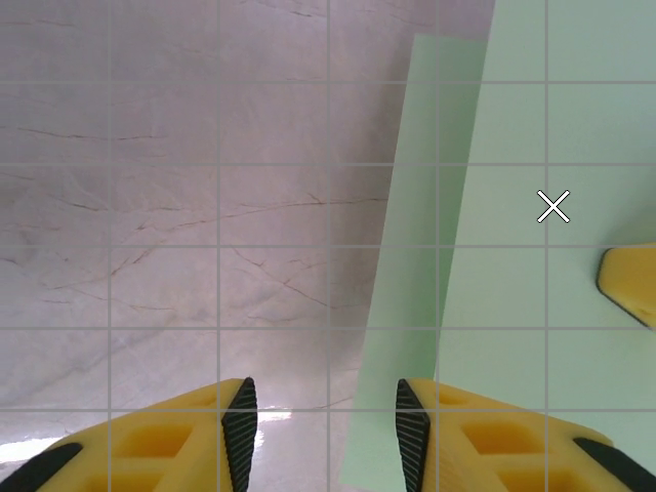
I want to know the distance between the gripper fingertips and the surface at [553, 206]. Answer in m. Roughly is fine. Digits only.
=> 0.10
